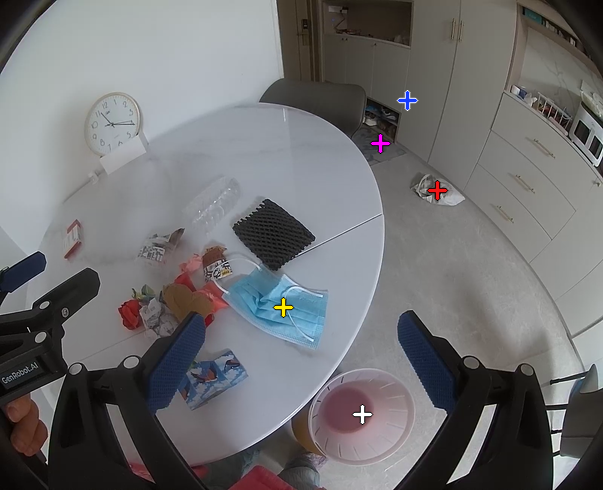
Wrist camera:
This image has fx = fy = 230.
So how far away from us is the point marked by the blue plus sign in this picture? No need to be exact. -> about 150 cm
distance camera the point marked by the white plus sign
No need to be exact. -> about 56 cm
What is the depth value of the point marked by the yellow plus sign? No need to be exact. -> about 32 cm
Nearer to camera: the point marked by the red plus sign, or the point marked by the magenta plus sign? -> the point marked by the red plus sign
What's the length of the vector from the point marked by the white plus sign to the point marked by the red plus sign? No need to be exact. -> about 151 cm
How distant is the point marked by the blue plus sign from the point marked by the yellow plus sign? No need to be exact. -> about 200 cm
